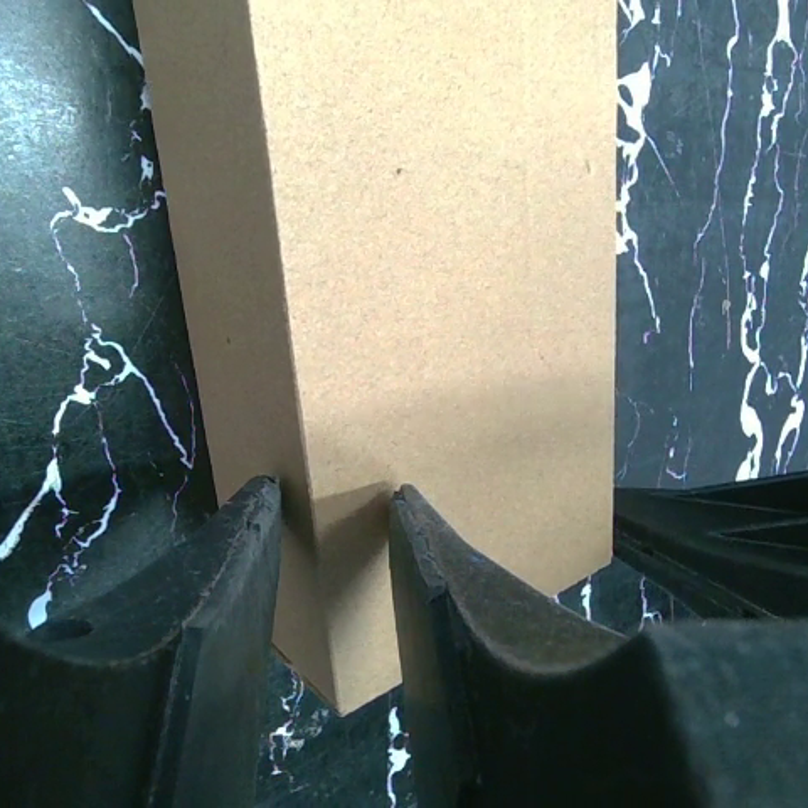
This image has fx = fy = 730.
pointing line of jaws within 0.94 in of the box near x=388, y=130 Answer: no
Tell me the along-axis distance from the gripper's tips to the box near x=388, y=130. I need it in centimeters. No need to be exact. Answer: The box near x=388, y=130 is 4 cm ahead.
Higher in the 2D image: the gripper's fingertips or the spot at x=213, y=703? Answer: The gripper's fingertips are higher in the 2D image.
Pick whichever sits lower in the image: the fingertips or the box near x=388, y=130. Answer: The fingertips are lower in the image.
